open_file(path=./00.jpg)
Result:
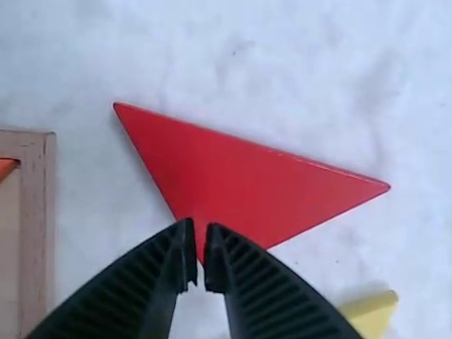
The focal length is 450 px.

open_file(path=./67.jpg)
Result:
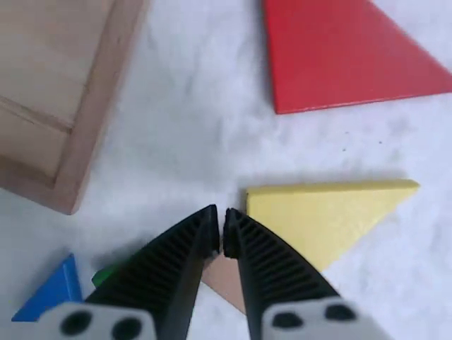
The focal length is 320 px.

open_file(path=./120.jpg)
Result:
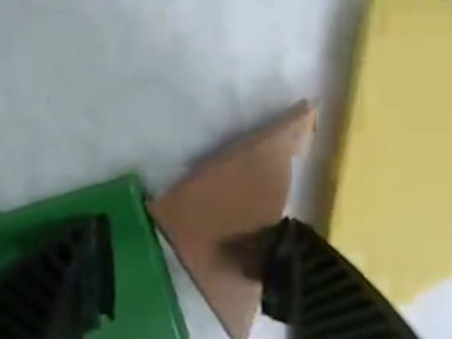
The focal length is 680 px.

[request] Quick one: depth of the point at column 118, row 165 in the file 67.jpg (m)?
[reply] 0.134 m
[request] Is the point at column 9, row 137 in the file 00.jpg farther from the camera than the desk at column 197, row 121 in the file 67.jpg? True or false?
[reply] true
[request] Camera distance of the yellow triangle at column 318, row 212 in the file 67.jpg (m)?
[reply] 0.128 m
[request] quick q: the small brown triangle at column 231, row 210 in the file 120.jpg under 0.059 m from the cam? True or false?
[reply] false
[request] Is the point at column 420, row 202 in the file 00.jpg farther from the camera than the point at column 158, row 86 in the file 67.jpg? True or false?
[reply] true
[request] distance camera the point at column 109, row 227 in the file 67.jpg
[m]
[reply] 0.142 m
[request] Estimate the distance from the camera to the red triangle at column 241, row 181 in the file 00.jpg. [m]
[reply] 0.147 m
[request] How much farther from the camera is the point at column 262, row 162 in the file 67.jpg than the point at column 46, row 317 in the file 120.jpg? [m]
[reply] 0.033 m
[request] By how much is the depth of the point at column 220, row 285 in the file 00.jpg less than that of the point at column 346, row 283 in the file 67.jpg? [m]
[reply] 0.030 m
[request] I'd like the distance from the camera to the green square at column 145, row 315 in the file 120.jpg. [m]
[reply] 0.123 m
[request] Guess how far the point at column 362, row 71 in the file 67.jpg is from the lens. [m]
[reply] 0.112 m
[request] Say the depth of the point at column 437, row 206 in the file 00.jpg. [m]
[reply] 0.151 m
